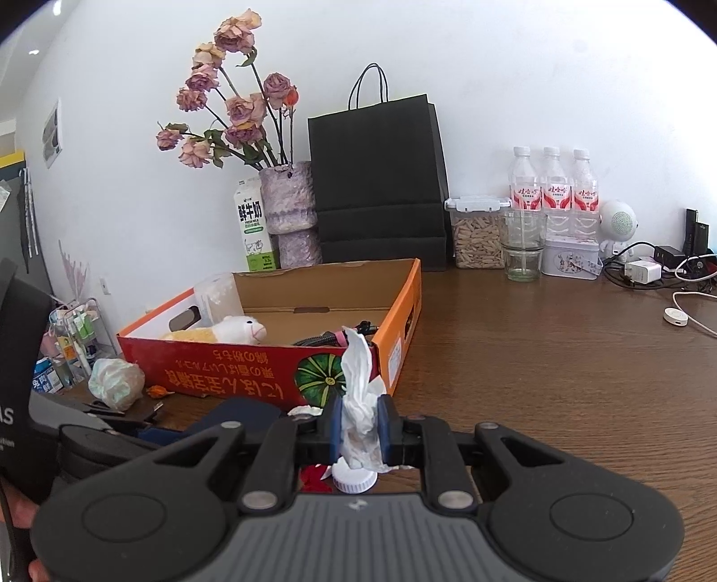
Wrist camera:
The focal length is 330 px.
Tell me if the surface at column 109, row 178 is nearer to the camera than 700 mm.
Nope
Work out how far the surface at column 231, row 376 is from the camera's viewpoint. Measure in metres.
0.28 m from the camera.
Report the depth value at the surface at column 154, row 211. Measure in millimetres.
The depth is 980 mm.
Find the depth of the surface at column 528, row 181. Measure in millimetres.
I'd say 528 mm.
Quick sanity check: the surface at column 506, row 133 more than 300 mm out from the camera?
Yep
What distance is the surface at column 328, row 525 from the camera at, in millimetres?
49 mm, roughly.
